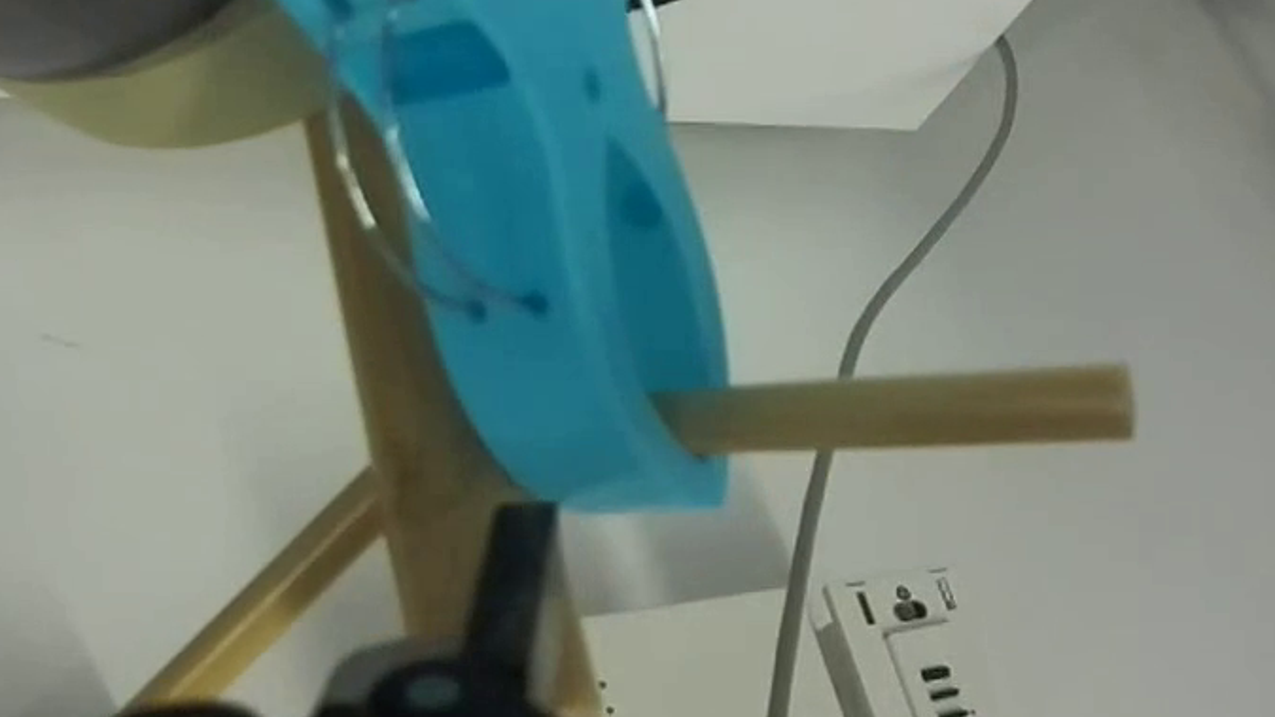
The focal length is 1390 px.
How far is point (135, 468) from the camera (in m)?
0.539
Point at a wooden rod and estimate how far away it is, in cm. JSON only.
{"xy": [1020, 405], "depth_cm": 15.4}
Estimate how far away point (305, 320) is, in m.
0.599
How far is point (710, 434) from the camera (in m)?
0.179
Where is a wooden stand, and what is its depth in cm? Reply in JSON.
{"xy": [422, 500], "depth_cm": 19.0}
